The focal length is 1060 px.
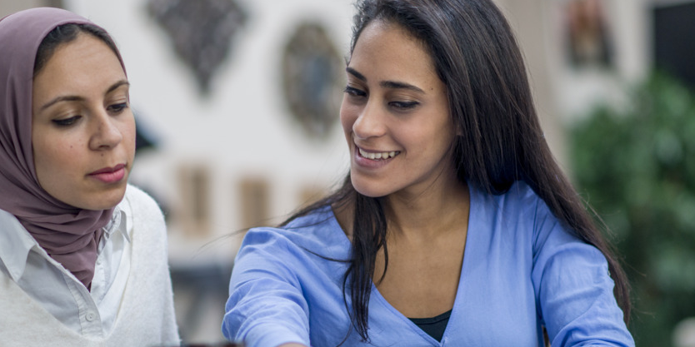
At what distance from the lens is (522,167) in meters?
1.59

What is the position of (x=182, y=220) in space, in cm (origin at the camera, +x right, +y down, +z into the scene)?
(-74, 21, 468)

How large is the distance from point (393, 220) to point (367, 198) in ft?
0.18

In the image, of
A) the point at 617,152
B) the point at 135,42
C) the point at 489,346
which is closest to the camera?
the point at 489,346

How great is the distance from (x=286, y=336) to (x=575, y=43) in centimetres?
557

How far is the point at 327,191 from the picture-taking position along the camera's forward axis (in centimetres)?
169

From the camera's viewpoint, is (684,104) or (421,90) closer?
(421,90)

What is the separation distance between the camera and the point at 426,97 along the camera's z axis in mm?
1472

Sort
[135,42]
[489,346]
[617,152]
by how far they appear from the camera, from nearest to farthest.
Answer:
[489,346]
[135,42]
[617,152]

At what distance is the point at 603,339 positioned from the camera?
1346 millimetres

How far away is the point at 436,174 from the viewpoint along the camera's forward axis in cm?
157

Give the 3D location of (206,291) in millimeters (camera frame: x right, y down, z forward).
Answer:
(-600, 502, 4476)

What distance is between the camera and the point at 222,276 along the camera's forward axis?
4372mm

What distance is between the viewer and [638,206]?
17.6 ft

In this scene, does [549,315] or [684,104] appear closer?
[549,315]

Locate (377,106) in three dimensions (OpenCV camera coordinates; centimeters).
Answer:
(4, -9, 146)

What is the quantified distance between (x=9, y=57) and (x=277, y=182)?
12.4ft

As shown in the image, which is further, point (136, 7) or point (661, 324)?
point (661, 324)

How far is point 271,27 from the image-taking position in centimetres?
512

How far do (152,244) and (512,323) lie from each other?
529mm

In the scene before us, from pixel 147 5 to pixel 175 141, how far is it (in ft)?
2.03

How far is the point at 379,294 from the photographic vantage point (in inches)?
56.5

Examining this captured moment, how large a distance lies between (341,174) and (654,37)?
513cm
